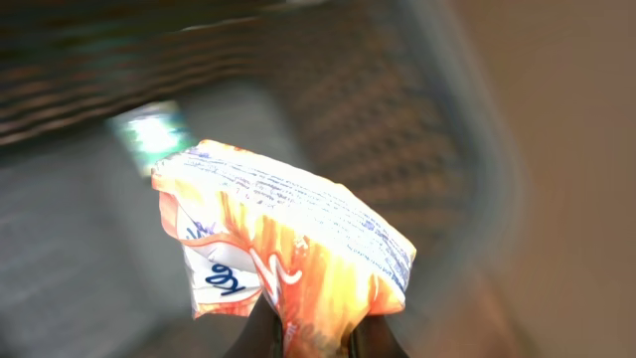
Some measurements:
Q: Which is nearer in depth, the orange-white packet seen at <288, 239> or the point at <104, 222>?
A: Pretty sure it's the orange-white packet seen at <288, 239>.
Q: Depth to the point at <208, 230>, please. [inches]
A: Its depth is about 3.5 in.
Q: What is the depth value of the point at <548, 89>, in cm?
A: It's roughly 44.7 cm from the lens.
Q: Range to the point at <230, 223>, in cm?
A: It's about 8.4 cm away.
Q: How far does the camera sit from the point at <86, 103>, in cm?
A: About 31.4 cm from the camera.
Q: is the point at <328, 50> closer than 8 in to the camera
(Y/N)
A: N.
